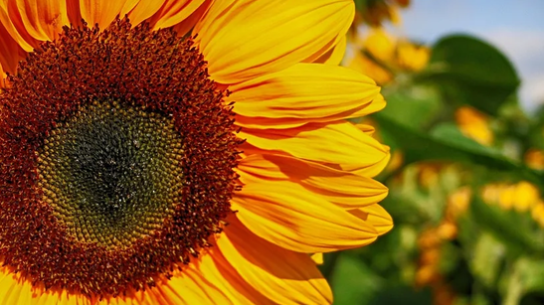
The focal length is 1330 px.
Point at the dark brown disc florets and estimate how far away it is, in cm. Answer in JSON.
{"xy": [102, 160], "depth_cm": 38.3}
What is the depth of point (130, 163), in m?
0.39
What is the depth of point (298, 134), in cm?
37.1
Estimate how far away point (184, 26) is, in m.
0.37
